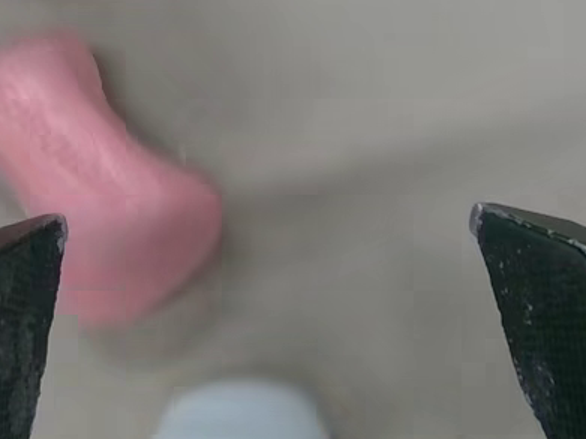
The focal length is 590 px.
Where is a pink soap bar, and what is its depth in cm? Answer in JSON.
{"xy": [30, 114], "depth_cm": 15.7}
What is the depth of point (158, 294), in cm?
15.1
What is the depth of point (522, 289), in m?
0.085
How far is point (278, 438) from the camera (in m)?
0.139
